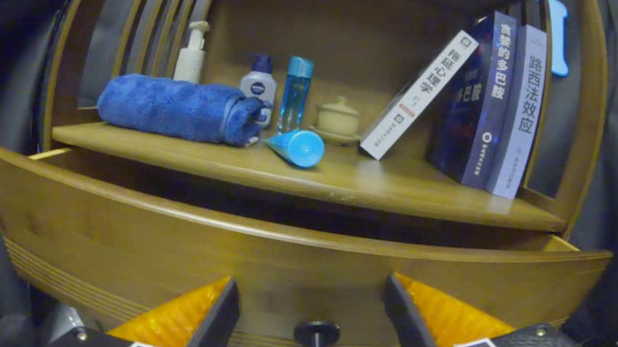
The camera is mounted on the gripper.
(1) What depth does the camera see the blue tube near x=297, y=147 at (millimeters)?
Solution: 241 millimeters
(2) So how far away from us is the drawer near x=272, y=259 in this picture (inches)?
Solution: 5.6 inches
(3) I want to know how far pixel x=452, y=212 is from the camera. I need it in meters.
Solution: 0.217 meters
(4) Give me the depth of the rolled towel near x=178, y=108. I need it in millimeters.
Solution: 253 millimeters
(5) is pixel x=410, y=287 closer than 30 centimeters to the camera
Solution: yes
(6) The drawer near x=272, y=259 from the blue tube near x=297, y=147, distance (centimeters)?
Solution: 12.3 centimeters
